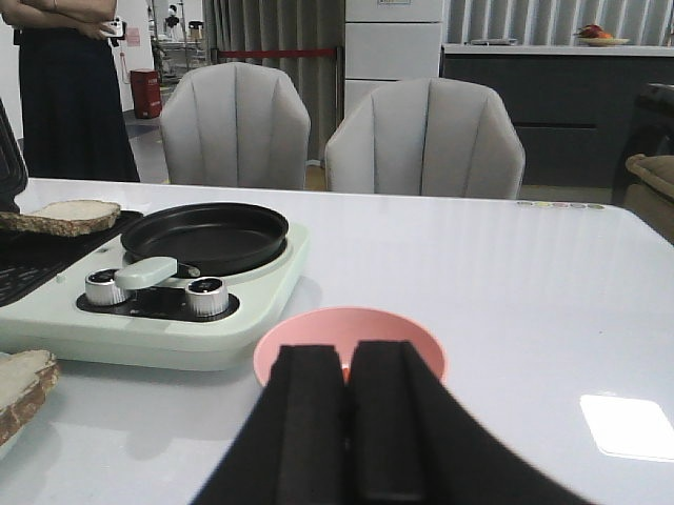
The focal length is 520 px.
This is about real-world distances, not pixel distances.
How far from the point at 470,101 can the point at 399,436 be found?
1289 millimetres

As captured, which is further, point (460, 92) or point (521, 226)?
point (460, 92)

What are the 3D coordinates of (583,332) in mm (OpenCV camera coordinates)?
(237, 88, 496)

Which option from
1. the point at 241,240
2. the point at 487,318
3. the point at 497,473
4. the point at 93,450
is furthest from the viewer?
the point at 241,240

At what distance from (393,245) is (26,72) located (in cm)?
203.7

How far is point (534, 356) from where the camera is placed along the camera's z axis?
1.510 feet

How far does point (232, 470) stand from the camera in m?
0.071

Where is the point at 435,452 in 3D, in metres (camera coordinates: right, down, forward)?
(0.014, 0.030, 0.075)

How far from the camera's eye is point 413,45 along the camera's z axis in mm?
3026

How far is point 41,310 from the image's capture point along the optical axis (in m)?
0.410

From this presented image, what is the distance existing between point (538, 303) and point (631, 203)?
3.952 feet

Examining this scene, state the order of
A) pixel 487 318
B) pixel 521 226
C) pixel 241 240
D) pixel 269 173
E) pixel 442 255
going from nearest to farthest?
pixel 487 318 → pixel 241 240 → pixel 442 255 → pixel 521 226 → pixel 269 173

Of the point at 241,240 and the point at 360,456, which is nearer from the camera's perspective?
the point at 360,456

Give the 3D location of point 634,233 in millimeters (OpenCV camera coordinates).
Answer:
(426, -10, 743)

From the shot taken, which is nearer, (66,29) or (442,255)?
(442,255)

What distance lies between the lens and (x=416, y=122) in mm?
1330

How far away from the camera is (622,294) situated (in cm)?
57.0

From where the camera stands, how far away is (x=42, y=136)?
2.153 metres

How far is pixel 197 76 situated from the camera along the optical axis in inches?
68.13

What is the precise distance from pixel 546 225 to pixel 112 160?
200.9 cm

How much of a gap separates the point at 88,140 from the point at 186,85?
0.746 meters

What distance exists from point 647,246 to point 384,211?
362 mm

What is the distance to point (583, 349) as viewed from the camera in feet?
1.539
